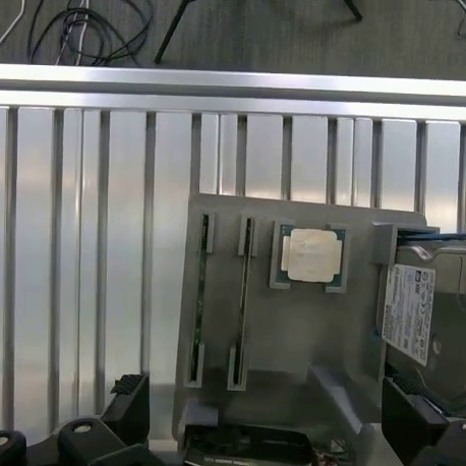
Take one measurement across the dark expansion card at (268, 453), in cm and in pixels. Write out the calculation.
True size ≈ 9.5 cm
Edges: (183, 446), (315, 457)
Apparent size = √((315 - 183)² + (457 - 446)²) = 132 px
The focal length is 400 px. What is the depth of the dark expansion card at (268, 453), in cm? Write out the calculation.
Depth = focal length · true size / apparent size = 400 · 9.5 / 132 = 28.8 cm
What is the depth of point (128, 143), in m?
0.35
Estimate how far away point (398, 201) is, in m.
0.35
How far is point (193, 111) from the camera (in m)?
0.35
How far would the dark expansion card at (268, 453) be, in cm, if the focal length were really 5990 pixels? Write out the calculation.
Depth = focal length · true size / apparent size = 5990 · 9.5 / 132 = 431.1 cm
